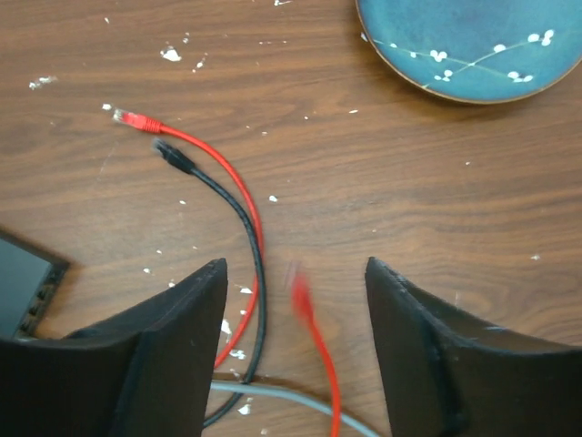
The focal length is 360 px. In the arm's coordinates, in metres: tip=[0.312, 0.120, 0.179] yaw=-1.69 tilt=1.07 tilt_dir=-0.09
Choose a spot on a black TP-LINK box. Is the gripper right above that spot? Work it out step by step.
Black TP-LINK box: pixel (31, 272)
Spot straight below the gripper: (307, 280)
Offset right in the picture: about -0.225 m
Offset up in the picture: about 0.005 m
Picture right, in the arm's axes = (cos(yaw), sin(yaw)) = (cos(-1.69), sin(-1.69)) = (-0.119, -0.993)
Picture up, in the arm's axes = (-sin(yaw), cos(yaw)) = (0.993, -0.119)
Move = offset right * picture right + offset up * picture up = -0.225 * (-0.119, -0.993) + 0.005 * (0.993, -0.119) = (0.032, 0.223) m
Goal = tip + move = (0.312, 0.120) + (0.032, 0.223) = (0.344, 0.343) m
Length of the move = sqrt(0.032^2 + 0.223^2) = 0.225 m
Lined up (within 0.02 m)? 0.225 >= 0.02, so no
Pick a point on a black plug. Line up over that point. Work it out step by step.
Black plug: pixel (168, 152)
Spot straight below the gripper: (307, 280)
Offset right in the picture: about -0.122 m
Offset up in the picture: about 0.111 m
Picture right, in the arm's axes = (cos(yaw), sin(yaw)) = (cos(-1.69), sin(-1.69)) = (-0.119, -0.993)
Picture up, in the arm's axes = (-sin(yaw), cos(yaw)) = (0.993, -0.119)
Move = offset right * picture right + offset up * picture up = -0.122 * (-0.119, -0.993) + 0.111 * (0.993, -0.119) = (0.125, 0.108) m
Goal = tip + move = (0.312, 0.120) + (0.125, 0.108) = (0.437, 0.228) m
Length of the move = sqrt(0.125^2 + 0.108^2) = 0.165 m
Lined up before the move (within 0.02 m)? 0.165 >= 0.02, so no
